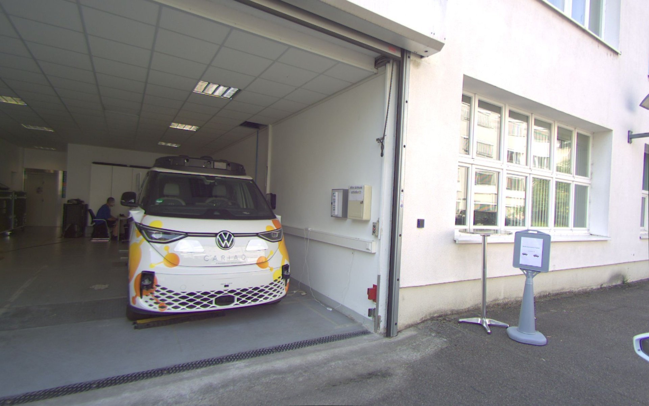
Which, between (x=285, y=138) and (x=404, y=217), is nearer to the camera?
(x=404, y=217)

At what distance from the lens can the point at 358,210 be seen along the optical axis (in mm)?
4118

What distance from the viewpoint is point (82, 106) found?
6306 millimetres

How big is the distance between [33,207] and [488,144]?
16.7m

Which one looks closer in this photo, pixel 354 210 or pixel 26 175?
pixel 354 210

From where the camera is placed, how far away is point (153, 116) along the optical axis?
22.6 ft

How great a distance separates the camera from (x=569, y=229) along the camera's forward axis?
6803mm

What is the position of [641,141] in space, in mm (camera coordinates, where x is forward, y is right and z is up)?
(7906, 7477, 1455)

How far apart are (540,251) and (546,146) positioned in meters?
2.03

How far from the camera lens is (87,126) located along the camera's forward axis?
813cm

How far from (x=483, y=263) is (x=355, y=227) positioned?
2.02 metres

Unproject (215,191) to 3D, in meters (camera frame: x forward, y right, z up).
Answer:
(5.94, -1.99, 0.24)

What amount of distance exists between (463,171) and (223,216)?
11.6ft

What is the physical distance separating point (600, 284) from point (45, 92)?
430 inches

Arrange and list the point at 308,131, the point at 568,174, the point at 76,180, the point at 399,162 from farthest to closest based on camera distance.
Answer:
the point at 76,180
the point at 568,174
the point at 308,131
the point at 399,162

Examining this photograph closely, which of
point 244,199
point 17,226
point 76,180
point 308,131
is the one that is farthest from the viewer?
point 17,226

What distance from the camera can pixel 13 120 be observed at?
26.0ft

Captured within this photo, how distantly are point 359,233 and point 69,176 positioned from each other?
11.5 m

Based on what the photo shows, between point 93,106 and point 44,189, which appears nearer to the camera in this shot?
point 93,106

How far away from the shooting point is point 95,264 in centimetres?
1006

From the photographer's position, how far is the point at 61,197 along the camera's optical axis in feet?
45.0

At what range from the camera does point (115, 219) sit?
10.5 metres

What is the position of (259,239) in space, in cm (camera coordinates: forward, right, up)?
(416, -85, -41)
